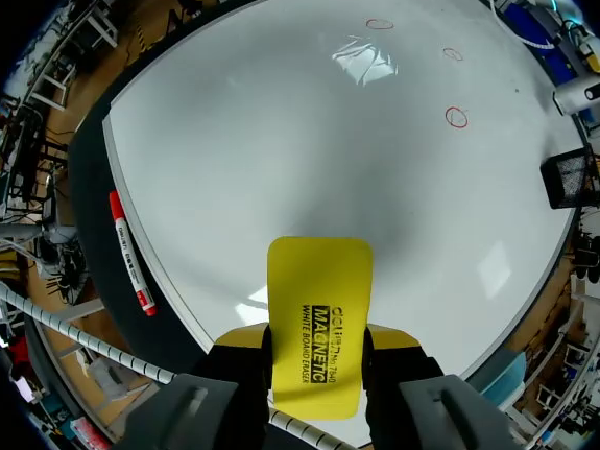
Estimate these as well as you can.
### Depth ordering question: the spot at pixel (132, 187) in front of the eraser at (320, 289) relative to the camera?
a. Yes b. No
b

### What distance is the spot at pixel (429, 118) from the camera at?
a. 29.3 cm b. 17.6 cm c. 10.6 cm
b

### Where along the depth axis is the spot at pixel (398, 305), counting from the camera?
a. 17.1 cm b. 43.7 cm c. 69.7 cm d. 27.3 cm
a

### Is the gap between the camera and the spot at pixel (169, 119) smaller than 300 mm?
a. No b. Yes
b

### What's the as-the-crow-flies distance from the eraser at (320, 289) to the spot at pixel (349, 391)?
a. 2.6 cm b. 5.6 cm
b

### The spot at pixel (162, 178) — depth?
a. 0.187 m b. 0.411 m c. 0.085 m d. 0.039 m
a

